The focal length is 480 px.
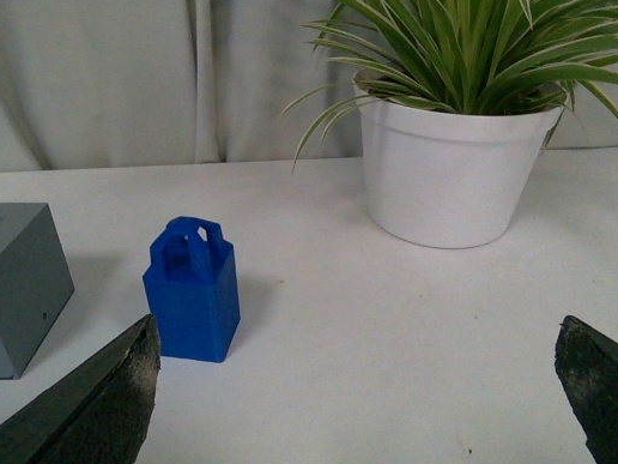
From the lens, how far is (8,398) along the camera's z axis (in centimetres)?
29.6

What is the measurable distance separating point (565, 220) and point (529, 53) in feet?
0.663

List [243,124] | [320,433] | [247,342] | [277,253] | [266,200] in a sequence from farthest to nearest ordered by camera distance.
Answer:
[243,124]
[266,200]
[277,253]
[247,342]
[320,433]

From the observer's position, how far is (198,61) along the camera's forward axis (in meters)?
0.513

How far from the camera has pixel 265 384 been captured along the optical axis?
0.310 meters

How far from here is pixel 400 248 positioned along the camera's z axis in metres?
0.444

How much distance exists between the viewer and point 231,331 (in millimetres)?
339

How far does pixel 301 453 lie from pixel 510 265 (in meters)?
0.257

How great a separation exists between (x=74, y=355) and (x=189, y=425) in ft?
0.343

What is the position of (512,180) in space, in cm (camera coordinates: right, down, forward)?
(17.6, -4.5, 41.0)

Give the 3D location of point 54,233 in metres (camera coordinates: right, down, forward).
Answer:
(-0.187, 0.001, 0.348)

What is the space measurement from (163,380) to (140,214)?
0.232m

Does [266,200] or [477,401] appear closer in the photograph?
[477,401]

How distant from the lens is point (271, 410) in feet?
0.960

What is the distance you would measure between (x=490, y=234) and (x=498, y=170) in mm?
75

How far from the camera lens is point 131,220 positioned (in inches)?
19.16

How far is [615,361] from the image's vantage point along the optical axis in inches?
3.26

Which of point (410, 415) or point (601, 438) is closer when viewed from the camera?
point (601, 438)

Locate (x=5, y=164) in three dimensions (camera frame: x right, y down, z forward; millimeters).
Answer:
(-373, -83, 579)

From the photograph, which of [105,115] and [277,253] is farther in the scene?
[105,115]

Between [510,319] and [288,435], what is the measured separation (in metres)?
0.192

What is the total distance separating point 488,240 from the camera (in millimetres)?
448

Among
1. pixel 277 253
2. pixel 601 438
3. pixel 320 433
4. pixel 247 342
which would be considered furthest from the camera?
pixel 277 253
